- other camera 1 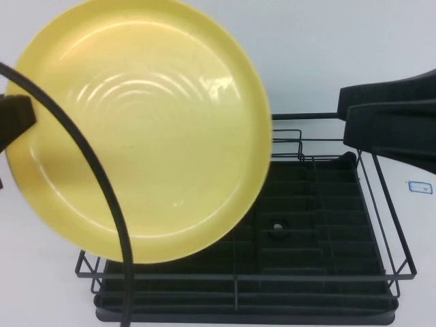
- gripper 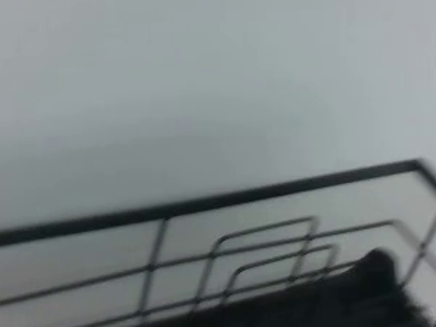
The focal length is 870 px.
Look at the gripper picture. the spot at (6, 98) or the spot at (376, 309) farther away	The spot at (376, 309)
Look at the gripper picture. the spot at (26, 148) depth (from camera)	57.6 cm
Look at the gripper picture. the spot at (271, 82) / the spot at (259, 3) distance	7.1 cm
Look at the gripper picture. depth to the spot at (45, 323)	63.1 cm
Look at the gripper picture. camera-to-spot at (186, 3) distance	54.5 cm
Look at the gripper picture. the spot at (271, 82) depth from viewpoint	62.1 cm
